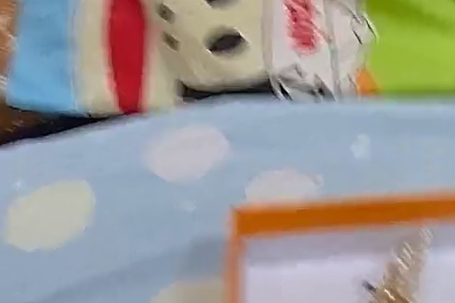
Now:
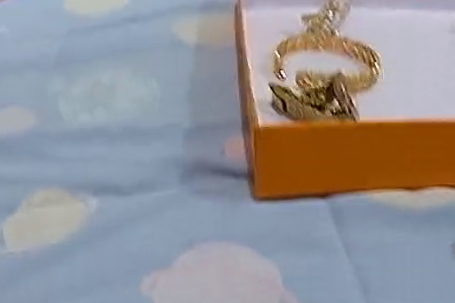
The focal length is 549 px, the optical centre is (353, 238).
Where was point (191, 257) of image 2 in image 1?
out of view
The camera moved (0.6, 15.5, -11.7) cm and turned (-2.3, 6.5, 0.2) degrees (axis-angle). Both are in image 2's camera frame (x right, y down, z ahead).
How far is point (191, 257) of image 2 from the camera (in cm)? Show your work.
In image 1: out of view, so can't triangulate
Estimated depth ≈ 18.1 cm
